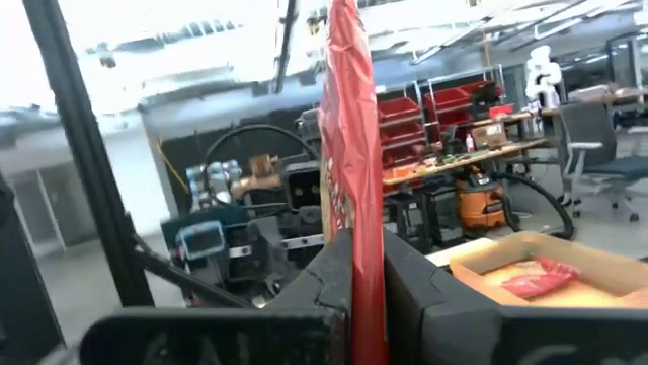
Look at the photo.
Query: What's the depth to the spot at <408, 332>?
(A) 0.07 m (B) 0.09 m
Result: (A) 0.07 m
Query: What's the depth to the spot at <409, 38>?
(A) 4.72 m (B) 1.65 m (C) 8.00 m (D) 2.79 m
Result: (A) 4.72 m
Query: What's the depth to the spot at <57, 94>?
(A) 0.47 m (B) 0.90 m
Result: (A) 0.47 m
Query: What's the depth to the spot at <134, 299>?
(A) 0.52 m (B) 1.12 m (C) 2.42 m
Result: (A) 0.52 m
